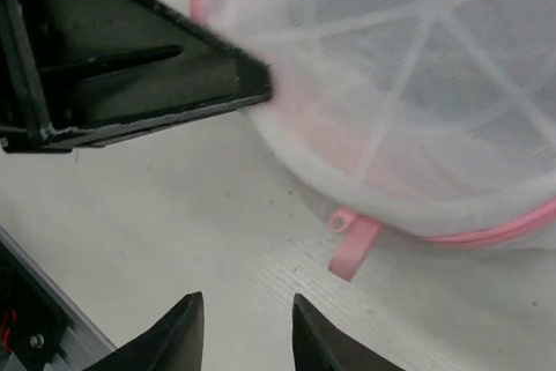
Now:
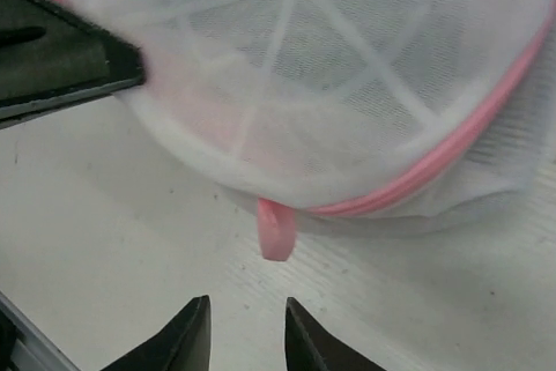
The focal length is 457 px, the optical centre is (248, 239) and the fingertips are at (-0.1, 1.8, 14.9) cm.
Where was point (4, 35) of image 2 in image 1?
[146, 53]
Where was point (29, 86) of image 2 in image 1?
[164, 100]
